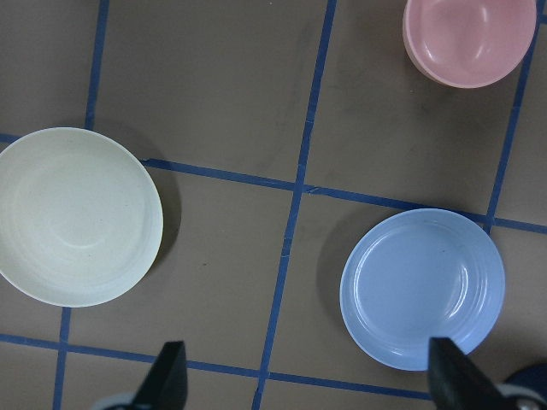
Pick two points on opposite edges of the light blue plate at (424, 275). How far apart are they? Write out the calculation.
Physical span ~ 20.0 cm
Edge pixels: (344, 318), (500, 257)
Apparent span = sqrt((500 - 344)**2 + (318 - 257)**2) = 168 px
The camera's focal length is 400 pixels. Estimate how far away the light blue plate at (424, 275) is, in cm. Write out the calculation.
Distance = focal length * physical span / apparent span = 400 * 20.0 / 168 = 47.6 cm
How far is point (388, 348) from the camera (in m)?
0.49
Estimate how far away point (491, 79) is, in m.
0.42
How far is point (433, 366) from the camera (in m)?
0.14
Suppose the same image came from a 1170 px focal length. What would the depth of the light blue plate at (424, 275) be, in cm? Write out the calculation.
Distance = focal length * physical span / apparent span = 1170 * 20.0 / 168 = 139.3 cm
